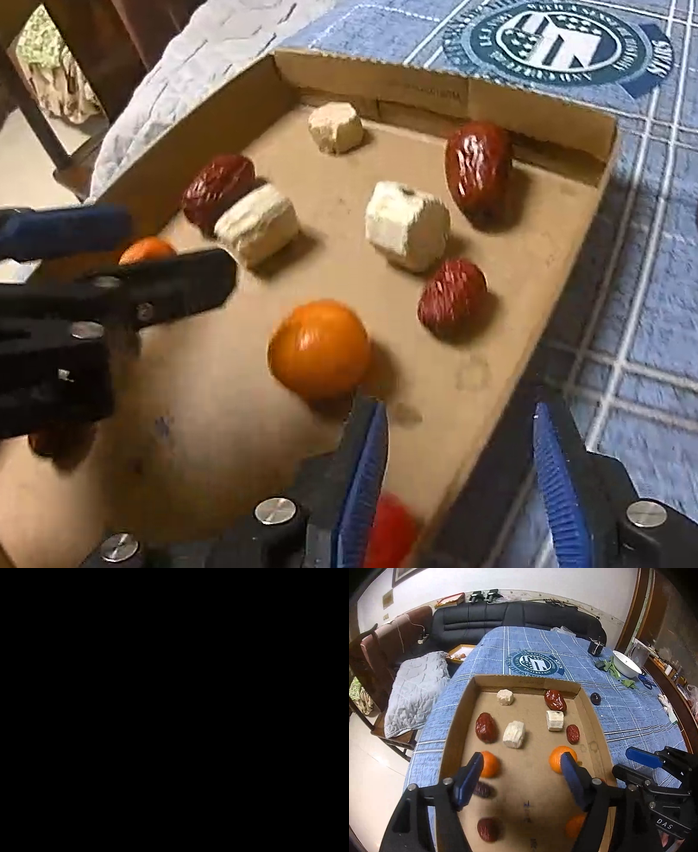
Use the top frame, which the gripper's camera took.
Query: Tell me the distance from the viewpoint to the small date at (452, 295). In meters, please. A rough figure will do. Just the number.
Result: 0.18
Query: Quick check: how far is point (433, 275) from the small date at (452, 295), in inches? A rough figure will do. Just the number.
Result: 1
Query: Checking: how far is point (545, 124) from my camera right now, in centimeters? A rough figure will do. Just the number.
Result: 21
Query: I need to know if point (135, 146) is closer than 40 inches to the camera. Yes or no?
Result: Yes
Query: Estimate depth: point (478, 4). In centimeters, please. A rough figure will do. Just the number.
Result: 34
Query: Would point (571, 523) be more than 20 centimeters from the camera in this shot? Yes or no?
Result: No
